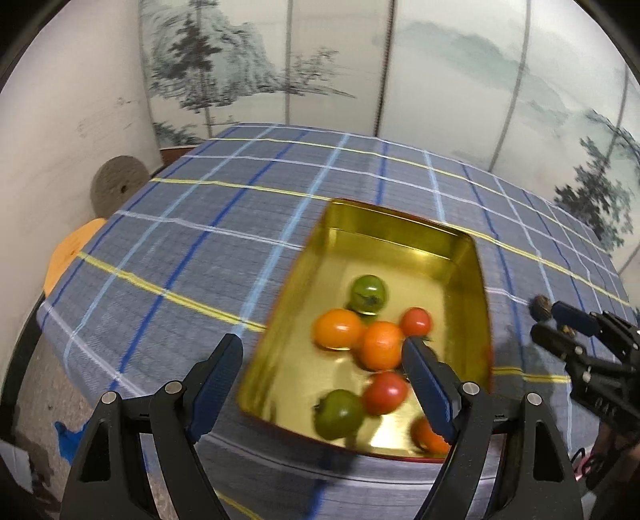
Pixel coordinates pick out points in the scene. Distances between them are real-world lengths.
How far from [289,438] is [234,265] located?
0.616 feet

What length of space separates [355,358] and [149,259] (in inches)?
10.75

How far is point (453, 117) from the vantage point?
2.234 ft

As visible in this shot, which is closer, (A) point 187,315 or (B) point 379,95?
(A) point 187,315

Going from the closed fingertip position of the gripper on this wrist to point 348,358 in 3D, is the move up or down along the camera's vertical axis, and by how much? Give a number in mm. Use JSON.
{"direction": "down", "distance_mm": 41}

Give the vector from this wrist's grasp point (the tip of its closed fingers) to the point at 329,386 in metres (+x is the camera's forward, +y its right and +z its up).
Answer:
(0.054, 0.008, -0.060)

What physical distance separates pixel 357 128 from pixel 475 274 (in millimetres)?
861

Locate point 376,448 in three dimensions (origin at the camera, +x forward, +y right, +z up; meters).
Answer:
(0.151, 0.043, -0.138)

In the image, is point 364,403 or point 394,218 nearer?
point 364,403

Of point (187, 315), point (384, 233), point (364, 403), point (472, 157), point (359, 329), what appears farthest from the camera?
point (472, 157)

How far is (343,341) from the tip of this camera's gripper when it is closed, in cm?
6.2

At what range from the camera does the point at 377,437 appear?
6.16 inches

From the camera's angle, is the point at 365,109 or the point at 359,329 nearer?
the point at 359,329

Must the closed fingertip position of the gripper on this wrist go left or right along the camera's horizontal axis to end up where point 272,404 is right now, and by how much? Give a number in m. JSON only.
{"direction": "left", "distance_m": 0.038}

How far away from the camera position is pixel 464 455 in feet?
0.14

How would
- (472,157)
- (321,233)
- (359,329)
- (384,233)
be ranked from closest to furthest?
(359,329) → (321,233) → (384,233) → (472,157)

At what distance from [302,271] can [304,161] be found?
301mm

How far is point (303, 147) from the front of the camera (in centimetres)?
48.5

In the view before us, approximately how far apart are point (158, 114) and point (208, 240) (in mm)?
1566

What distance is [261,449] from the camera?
146 millimetres

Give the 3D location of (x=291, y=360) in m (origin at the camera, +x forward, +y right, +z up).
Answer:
(0.197, -0.025, -0.076)

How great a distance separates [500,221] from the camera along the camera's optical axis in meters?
0.36

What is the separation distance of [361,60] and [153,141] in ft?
4.77

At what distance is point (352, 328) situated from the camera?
19.0 cm

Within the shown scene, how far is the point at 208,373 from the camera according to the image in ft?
0.25

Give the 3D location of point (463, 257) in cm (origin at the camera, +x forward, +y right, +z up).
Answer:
(26.1, 17.3, 1.6)

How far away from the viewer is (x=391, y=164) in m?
0.46
